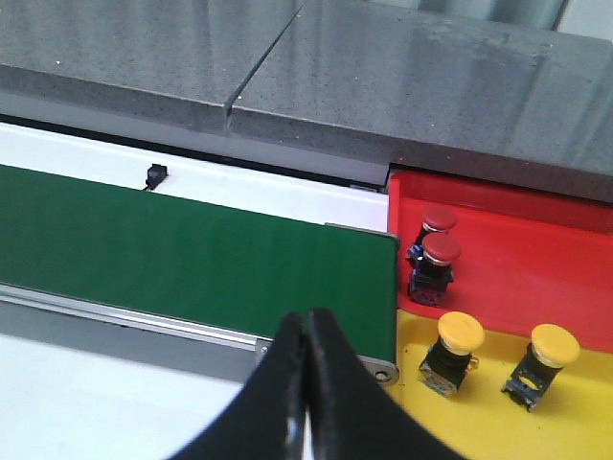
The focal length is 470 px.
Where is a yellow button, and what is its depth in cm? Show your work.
Pixel: (461, 331)
Endpoints: (451, 312), (471, 351)
Size in pixels = sqrt((471 - 451)^2 + (351 - 312)^2) = 44 px
True size: about 3.6 cm
Depth = focal length * true size / size in pixels = 470 * 3.6 / 44 = 38.5 cm
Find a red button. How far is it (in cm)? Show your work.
Pixel: (439, 218)
Endpoints: (423, 218), (456, 218)
Size in pixels = 456 - 423 = 33 px
True size: about 3.4 cm
Depth = focal length * true size / size in pixels = 470 * 3.4 / 33 = 48.4 cm
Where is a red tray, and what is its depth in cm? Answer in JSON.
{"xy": [533, 265], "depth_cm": 56.6}
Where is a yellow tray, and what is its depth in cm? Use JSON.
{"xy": [477, 422], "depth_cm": 40.4}
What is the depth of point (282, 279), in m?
0.420
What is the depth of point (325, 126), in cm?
60.0
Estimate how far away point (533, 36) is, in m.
1.002
